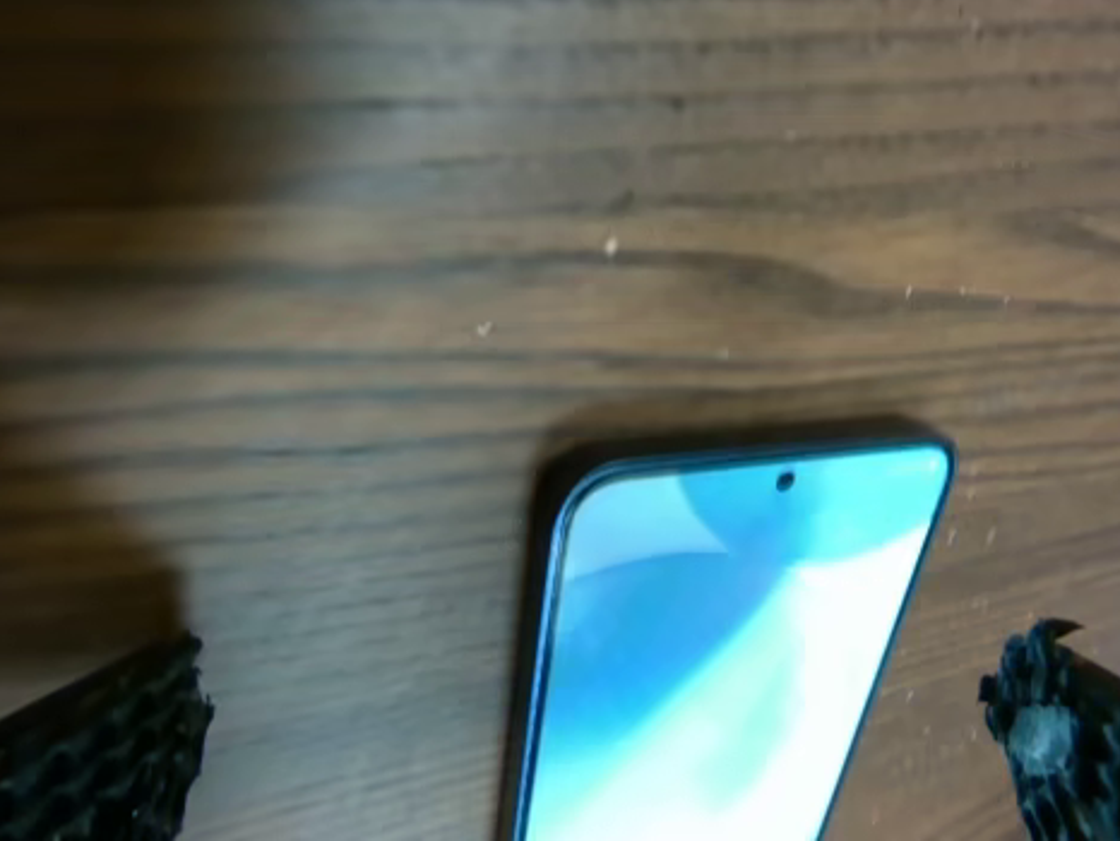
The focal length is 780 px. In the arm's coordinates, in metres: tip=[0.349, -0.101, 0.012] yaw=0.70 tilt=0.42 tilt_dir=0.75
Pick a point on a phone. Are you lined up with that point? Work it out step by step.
Phone: pixel (727, 556)
Where the gripper would land: (502, 572)
Gap right in the picture: about 0.033 m
Gap up in the picture: about -0.001 m
Picture right, in the arm's axes = (cos(yaw), sin(yaw)) = (cos(0.70), sin(0.70)) = (0.765, 0.644)
Picture up, in the arm's axes = (-sin(yaw), cos(yaw)) = (-0.644, 0.765)
Move = gap right * picture right + gap up * picture up = 0.033 * (0.765, 0.644) + (-0.001) * (-0.644, 0.765) = (0.026, 0.020) m
Goal = tip + move = (0.349, -0.101) + (0.026, 0.020) = (0.375, -0.081) m
Distance to move = sqrt(0.026^2 + 0.020^2) = 0.033 m
Lined up (within 0.02 m)? 0.033 >= 0.02, so no
